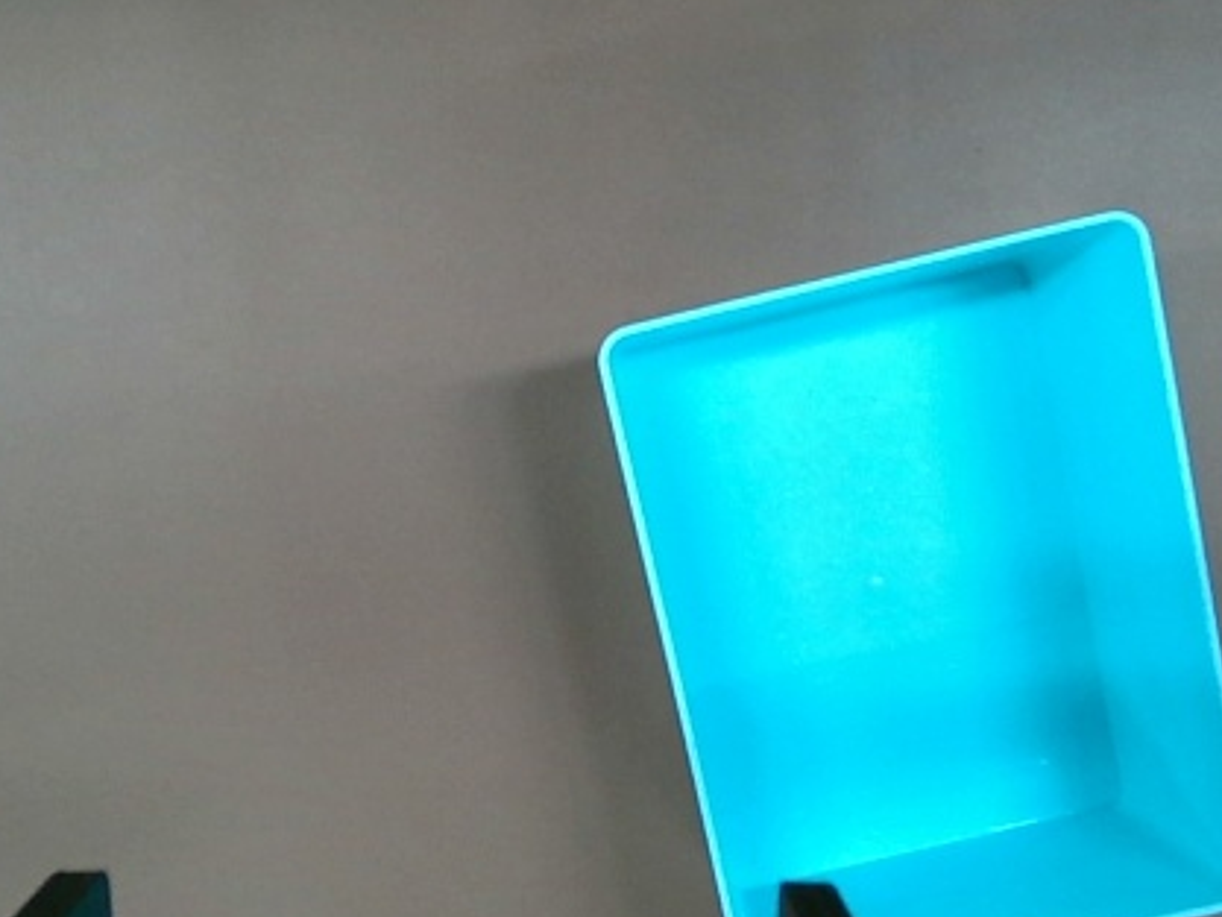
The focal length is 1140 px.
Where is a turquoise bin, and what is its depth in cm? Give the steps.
Location: (909, 479)
Edge pixels: (670, 672), (1202, 554)
Size in the image = sqrt((1202 - 670)^2 + (672 - 554)^2) = 545 px
Real size: about 25.4 cm
Distance = focal length * real size / size in the image = 1140 * 25.4 / 545 = 53.1 cm
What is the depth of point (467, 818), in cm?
61.0
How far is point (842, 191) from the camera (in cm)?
57.5
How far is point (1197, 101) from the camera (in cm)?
57.0
